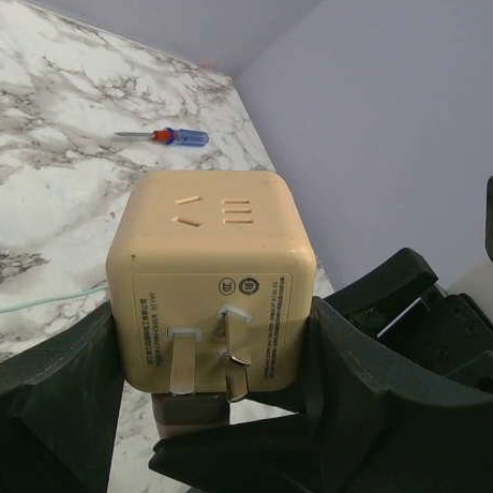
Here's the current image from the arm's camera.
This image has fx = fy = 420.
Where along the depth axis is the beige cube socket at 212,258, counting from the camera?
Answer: approximately 10.8 centimetres
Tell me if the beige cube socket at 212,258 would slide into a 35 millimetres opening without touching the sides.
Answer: nope
